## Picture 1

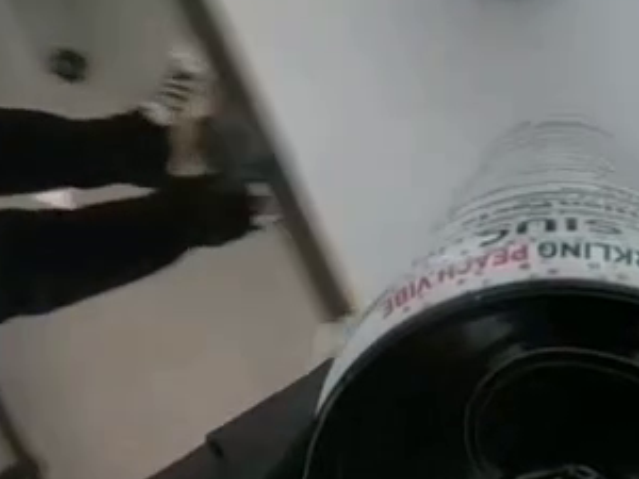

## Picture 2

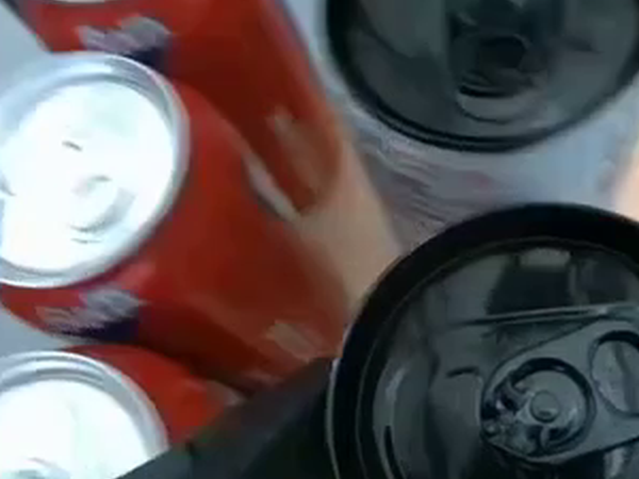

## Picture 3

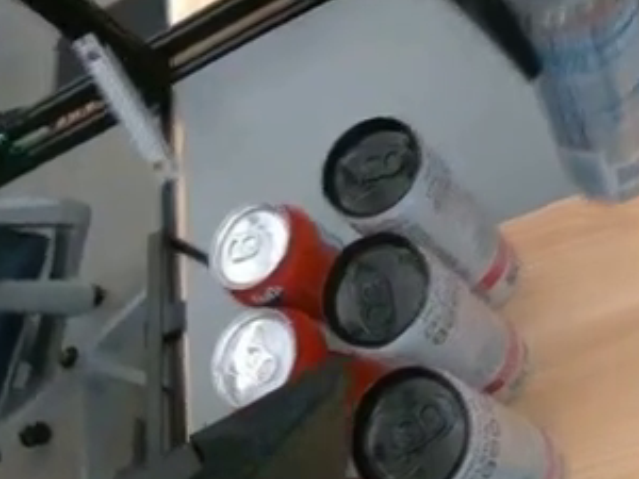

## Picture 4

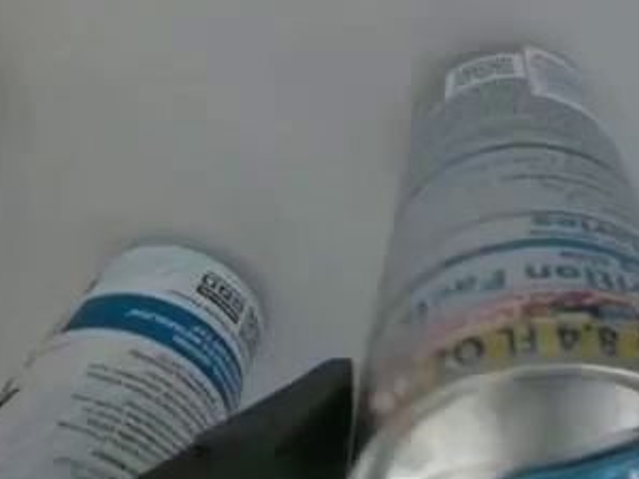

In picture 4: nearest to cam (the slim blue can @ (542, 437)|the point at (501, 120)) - the slim blue can @ (542, 437)
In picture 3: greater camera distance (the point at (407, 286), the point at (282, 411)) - the point at (407, 286)
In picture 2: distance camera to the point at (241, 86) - 0.203 m
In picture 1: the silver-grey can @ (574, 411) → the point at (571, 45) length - 0.193 m
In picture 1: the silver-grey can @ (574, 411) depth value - 0.073 m
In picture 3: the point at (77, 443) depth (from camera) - 1.814 m
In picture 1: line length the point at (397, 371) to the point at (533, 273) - 0.019 m
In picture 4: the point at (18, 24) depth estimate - 0.204 m
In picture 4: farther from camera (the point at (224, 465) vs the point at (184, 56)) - the point at (184, 56)
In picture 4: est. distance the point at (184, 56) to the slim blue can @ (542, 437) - 0.154 m
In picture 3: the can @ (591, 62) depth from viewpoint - 0.265 m
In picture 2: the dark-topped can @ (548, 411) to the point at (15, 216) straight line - 0.115 m
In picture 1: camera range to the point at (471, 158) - 0.264 m
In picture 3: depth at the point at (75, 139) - 0.837 m
